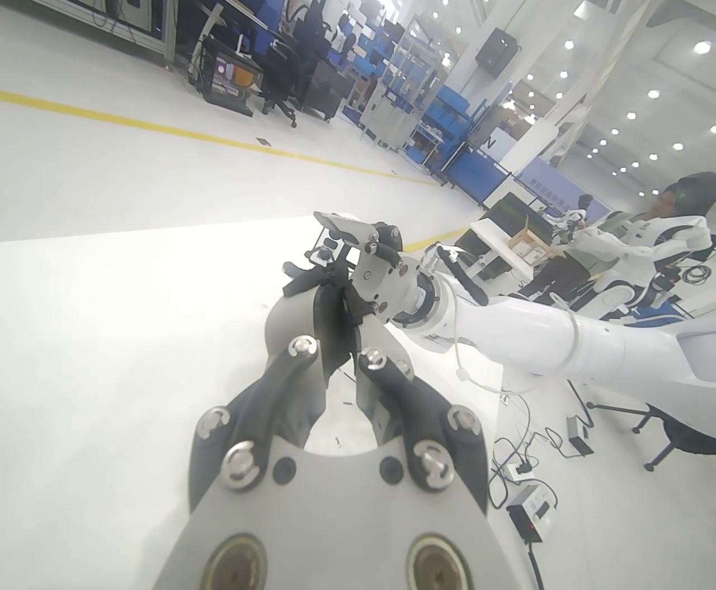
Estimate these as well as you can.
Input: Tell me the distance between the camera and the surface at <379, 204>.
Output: Approximately 2.94 meters.
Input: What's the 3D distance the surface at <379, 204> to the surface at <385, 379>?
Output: Just about 3.08 meters.
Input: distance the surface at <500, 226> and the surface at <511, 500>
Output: About 2.27 meters, straight-line.
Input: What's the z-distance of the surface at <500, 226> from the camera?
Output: It's about 2.52 meters away.
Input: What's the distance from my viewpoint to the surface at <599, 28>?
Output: It's about 3.87 meters away.
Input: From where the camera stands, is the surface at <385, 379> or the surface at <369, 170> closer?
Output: It's the surface at <385, 379>.
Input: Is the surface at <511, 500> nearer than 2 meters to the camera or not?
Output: yes
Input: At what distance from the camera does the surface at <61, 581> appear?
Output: I'd say 0.16 meters.
